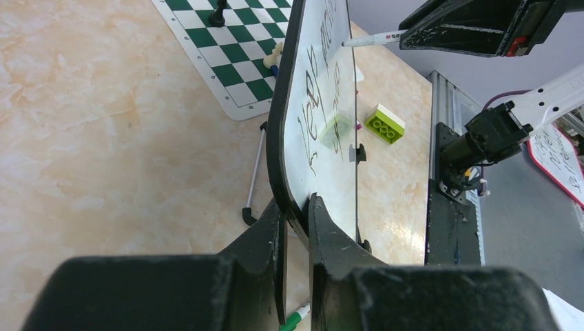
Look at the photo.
Would a rightward sideways sweep of the gripper, in the camera's view, be the direction that could clip the white marker at pixel (x=390, y=37)? -> Yes
In a list sorted by decreasing x-coordinate, would an object exactly at the image centre come after or before the white marker at pixel (x=390, y=37)? -> After
